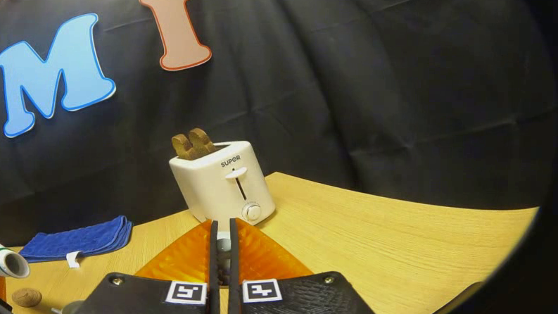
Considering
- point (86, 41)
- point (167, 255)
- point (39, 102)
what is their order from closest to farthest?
point (167, 255) → point (39, 102) → point (86, 41)

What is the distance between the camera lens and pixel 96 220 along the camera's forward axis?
434 mm

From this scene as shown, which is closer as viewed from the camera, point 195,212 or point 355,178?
point 195,212

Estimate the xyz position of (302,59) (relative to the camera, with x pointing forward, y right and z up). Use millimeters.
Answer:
(565, 77, 293)

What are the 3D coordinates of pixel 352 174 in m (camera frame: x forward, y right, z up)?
(0.584, 0.199, -0.056)

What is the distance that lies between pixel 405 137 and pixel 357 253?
1.171ft

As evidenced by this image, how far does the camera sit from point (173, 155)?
0.54 metres

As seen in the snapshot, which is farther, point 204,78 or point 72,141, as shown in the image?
point 204,78

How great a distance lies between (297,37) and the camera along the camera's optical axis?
0.55 metres

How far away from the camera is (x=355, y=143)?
0.56m

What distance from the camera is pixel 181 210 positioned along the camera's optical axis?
0.57 meters

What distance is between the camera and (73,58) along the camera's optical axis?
329mm

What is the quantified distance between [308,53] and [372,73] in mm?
190

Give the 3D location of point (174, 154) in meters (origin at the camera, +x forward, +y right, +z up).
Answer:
(0.536, -0.267, 0.002)

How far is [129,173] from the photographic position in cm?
47.5

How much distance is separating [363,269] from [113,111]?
1.965 ft

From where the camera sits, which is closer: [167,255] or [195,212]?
[167,255]

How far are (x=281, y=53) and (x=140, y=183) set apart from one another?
555 millimetres

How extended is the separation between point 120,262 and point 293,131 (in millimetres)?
544

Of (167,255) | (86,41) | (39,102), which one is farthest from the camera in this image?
(86,41)

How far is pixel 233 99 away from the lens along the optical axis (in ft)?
2.00

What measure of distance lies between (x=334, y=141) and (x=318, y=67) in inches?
8.88

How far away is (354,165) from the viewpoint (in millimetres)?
573
